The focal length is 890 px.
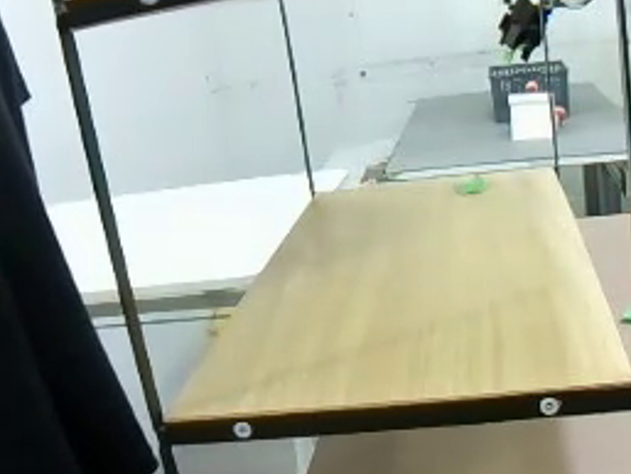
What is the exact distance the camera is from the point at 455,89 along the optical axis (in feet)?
11.625

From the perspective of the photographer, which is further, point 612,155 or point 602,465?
point 612,155

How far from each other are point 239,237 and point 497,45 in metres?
2.447

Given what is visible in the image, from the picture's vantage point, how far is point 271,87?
361.4 centimetres

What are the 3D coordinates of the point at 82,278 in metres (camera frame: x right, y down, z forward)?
(-0.329, 0.055, 1.227)

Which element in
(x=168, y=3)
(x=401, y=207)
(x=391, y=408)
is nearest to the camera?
(x=168, y=3)

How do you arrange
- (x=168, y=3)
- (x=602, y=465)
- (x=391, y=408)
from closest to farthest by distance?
(x=168, y=3)
(x=391, y=408)
(x=602, y=465)

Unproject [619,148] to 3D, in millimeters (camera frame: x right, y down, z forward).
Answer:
(671, -204, 1890)

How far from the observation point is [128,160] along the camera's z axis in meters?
2.878

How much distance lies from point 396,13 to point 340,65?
1.019ft

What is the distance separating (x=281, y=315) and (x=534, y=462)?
23.1 cm

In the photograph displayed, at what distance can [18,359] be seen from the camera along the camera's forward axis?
0.514 metres

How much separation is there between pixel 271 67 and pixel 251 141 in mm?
318

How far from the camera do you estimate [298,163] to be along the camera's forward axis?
3.685 m

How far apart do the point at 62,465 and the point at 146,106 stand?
2.602 metres

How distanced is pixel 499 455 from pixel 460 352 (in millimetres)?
247

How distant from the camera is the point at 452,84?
354.1 cm

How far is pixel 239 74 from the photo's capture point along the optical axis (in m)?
3.610

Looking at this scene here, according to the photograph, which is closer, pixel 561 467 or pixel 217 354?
pixel 217 354

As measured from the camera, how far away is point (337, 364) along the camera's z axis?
0.391 meters

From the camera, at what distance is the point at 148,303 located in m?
1.145

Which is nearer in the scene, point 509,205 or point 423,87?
point 509,205

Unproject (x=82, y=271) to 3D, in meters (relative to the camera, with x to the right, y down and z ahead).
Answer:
(-0.339, 0.046, 1.262)
